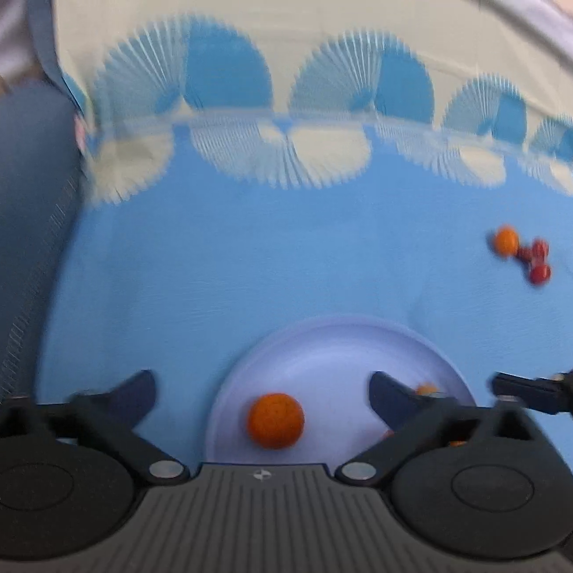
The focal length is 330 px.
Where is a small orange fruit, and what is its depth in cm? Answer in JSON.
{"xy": [275, 418], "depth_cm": 20.0}
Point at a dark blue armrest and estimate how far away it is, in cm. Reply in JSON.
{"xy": [1, 199], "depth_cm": 21.0}
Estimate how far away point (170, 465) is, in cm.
6.1
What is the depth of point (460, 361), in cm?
25.3
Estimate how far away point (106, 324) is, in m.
0.266
